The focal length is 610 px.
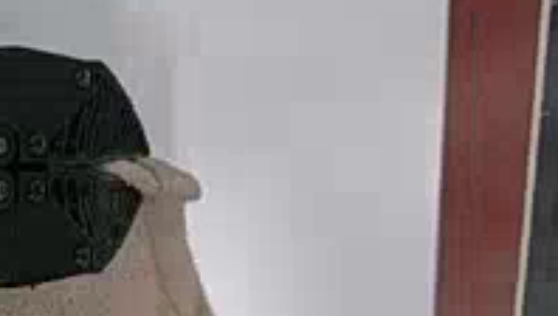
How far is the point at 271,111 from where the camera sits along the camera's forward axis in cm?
32.1

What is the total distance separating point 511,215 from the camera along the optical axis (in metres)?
2.838

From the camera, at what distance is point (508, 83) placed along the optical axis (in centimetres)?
256.6

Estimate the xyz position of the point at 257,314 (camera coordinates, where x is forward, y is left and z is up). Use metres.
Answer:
(0.339, 0.011, -0.086)

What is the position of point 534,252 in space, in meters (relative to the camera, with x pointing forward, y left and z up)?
(3.184, -1.390, -0.515)

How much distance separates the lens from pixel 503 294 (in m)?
2.938

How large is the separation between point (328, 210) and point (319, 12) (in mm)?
116

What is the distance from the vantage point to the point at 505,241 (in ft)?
9.308

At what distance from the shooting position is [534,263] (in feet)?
10.542

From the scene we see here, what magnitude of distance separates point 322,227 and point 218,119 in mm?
106

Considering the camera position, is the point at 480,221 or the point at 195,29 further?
the point at 480,221

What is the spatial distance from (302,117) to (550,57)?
2.917 m

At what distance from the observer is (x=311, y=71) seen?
337 millimetres

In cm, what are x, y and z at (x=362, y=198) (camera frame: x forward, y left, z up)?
(39.0, -5.4, -2.6)

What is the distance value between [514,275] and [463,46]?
54.44 inches

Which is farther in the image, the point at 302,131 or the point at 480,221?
the point at 480,221

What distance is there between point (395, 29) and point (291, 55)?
94 mm

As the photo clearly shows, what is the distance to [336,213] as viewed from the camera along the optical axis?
37.4 cm

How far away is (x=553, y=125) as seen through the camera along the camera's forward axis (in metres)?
3.074

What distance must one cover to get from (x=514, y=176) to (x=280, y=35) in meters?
2.705
